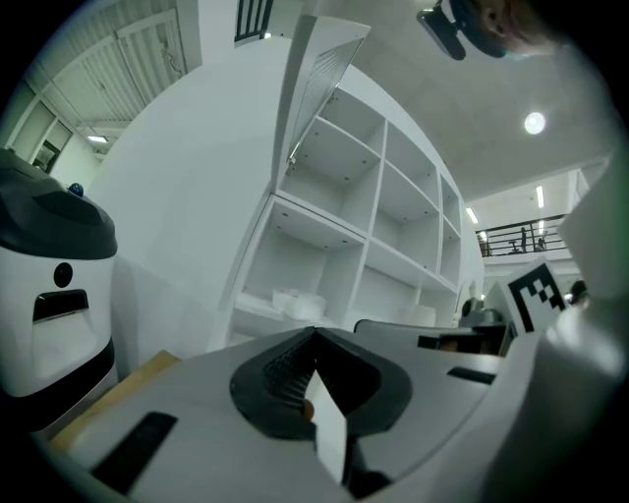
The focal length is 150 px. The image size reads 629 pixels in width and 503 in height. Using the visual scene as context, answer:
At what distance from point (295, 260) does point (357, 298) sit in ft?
1.145

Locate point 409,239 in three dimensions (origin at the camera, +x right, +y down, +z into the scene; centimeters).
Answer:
(51.4, -7.0, 72.1)

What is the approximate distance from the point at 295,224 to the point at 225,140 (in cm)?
61.5

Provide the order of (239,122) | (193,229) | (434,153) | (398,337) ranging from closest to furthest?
(398,337), (193,229), (239,122), (434,153)

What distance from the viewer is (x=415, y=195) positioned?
56.6 cm

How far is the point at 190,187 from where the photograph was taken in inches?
19.78

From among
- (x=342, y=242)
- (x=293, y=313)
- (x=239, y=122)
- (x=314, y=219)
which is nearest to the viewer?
(x=293, y=313)

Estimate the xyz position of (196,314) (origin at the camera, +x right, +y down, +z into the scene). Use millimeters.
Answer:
(-463, 247, 466)

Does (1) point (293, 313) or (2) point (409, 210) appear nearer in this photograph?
(1) point (293, 313)

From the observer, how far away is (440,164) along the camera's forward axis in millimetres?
1216

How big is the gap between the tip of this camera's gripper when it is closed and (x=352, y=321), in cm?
63.8

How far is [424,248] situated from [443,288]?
0.253 metres

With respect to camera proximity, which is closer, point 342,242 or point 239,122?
point 342,242

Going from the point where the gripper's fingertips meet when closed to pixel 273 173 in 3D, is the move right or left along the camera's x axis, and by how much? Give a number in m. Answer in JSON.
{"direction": "left", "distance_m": 0.084}

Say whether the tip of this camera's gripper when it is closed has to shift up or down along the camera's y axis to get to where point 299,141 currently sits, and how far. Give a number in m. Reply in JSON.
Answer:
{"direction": "up", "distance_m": 0.325}

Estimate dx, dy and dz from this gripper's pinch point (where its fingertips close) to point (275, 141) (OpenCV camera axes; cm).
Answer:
(-6.3, -21.1, 7.0)

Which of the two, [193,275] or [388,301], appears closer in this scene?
[193,275]

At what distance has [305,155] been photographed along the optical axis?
0.575 m

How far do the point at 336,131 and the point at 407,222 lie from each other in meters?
0.623

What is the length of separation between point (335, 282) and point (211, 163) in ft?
2.424

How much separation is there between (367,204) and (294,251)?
31.8cm

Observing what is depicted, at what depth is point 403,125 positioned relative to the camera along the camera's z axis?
1.052 metres

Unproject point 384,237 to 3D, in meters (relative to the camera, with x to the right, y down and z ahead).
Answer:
(0.380, -0.081, 0.753)

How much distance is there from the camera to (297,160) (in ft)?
2.000

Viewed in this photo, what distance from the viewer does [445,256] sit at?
72.6 cm

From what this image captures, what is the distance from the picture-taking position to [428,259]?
576 millimetres

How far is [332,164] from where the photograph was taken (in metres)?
0.580
